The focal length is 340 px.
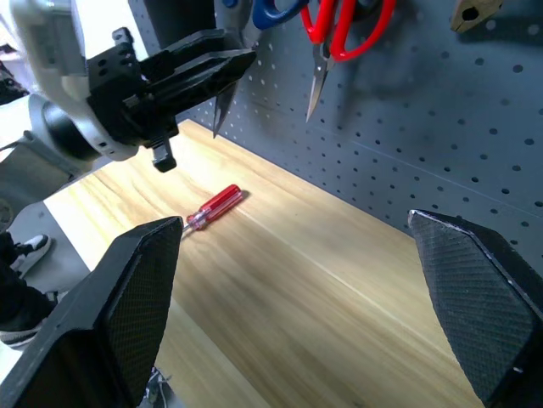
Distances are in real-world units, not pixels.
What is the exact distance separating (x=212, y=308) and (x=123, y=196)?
0.269 metres

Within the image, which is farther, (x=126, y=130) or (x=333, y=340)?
(x=333, y=340)

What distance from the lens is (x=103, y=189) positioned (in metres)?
0.564

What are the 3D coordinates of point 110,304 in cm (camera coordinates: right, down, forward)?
(-2.9, 1.9, 6.3)

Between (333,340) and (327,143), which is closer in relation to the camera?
(333,340)

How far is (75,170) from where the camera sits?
0.254 meters

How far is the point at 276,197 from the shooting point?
48.9 centimetres

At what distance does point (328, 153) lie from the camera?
45.5 cm

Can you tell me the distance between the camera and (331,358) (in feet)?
1.049

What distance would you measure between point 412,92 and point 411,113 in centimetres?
2.2

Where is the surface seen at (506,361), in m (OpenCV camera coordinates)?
(0.046, 0.031, 0.063)

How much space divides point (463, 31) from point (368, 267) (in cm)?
24.4

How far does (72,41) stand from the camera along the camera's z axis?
0.527ft

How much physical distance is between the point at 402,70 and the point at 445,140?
77mm

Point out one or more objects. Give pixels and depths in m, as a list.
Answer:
- small red-handled screwdriver (215, 207): 0.476 m

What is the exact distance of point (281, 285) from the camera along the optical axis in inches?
15.14

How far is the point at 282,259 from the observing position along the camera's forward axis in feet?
1.341

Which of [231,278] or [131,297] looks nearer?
[131,297]
